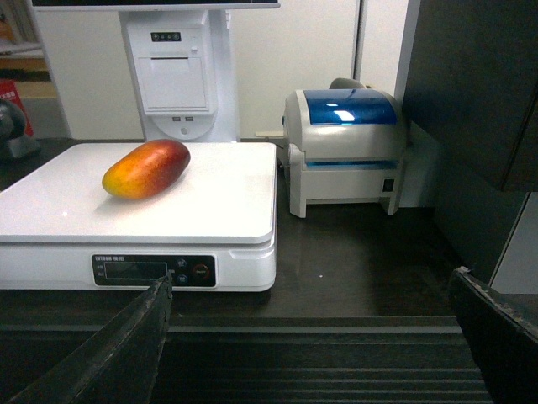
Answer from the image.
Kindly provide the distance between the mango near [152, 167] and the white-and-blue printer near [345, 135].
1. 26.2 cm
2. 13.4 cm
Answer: 1
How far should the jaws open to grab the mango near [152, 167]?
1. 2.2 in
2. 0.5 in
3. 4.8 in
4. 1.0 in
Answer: 1
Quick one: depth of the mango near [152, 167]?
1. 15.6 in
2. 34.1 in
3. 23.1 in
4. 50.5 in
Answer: 1
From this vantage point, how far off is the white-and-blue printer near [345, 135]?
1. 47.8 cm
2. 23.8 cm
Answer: 1
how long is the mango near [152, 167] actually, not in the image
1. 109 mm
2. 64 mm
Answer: 1
